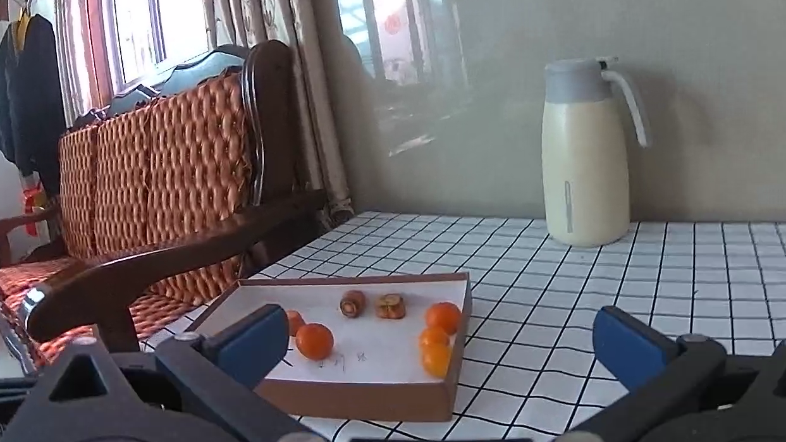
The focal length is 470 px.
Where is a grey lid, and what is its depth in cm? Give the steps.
Position in the image: (571, 81)
Edge pixels: (575, 58), (579, 102)
Span in pixels = sqrt((579 - 575)^2 + (102 - 58)^2) = 44 px
Real span: about 6.2 cm
Distance = focal length * real span / span in pixels = 470 * 6.2 / 44 = 66.2 cm
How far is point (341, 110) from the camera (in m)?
1.012
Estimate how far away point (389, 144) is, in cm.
97.5
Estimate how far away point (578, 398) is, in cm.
38.3
